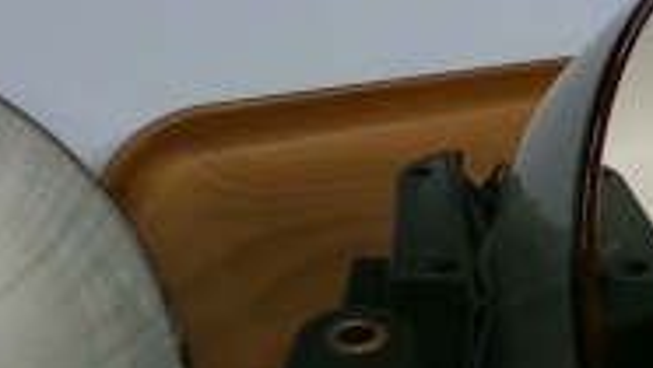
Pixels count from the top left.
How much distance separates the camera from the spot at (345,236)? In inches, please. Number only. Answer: 7.8
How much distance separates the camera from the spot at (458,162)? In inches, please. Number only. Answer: 4.6
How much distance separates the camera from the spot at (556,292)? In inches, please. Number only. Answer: 3.1
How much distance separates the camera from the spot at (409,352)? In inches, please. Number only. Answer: 2.7
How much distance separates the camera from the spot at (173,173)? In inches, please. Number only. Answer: 7.7
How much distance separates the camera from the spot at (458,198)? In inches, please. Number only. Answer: 3.9
